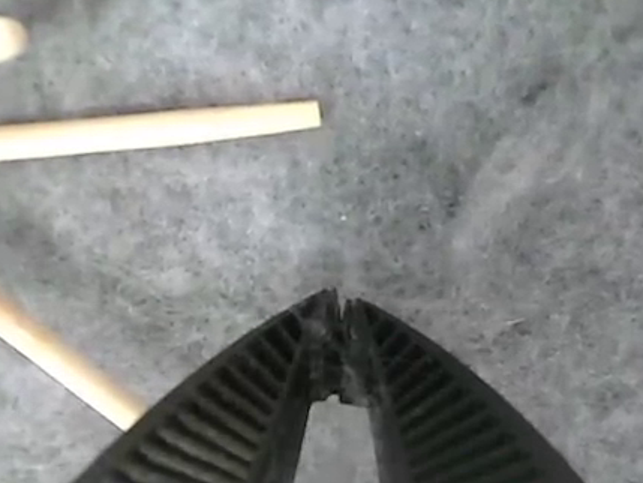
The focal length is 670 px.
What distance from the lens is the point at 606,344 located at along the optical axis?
4.87 inches

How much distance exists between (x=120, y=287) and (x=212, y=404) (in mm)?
38

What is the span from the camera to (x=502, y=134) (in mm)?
115

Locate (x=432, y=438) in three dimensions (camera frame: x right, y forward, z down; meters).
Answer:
(0.015, 0.093, 0.027)

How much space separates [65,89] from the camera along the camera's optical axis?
0.119 metres

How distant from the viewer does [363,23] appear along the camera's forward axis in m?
0.112

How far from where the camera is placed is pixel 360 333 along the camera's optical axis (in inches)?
4.55

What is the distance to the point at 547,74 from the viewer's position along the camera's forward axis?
0.111 meters

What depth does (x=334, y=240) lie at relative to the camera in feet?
0.404

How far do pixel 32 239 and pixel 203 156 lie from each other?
3.4cm

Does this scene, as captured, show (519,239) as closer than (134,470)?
No

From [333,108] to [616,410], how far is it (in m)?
0.079

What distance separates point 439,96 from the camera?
114 mm

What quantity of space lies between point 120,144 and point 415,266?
0.055 meters

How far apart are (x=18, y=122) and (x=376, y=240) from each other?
0.212 ft

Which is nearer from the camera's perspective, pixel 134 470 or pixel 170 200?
pixel 134 470

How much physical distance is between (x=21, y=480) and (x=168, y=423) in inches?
2.47

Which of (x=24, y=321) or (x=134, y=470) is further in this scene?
(x=24, y=321)

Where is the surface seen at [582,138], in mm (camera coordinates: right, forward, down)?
(45, 114, -18)

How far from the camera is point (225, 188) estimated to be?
12.2 cm

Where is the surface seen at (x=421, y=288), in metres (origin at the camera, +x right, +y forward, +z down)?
(0.018, 0.124, 0.009)
